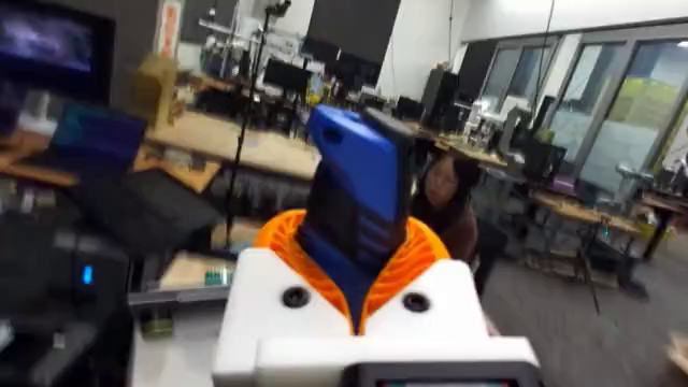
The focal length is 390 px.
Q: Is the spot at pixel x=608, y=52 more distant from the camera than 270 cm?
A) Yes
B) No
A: A
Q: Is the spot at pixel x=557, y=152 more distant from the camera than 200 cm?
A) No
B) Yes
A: B
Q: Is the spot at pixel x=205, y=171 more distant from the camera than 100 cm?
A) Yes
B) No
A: A
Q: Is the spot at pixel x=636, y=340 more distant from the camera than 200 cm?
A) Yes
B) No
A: A
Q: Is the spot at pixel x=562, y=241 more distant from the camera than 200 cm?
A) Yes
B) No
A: A
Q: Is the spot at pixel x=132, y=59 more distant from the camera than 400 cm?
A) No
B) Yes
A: A
